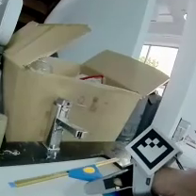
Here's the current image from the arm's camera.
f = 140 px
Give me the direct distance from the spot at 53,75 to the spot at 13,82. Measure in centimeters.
15.5 cm
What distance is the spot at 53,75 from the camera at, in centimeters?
41.1 cm
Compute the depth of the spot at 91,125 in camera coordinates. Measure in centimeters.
58.1 cm
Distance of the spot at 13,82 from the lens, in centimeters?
43.8 cm
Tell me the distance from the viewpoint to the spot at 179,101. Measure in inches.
59.5 in
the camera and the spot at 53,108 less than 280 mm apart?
No
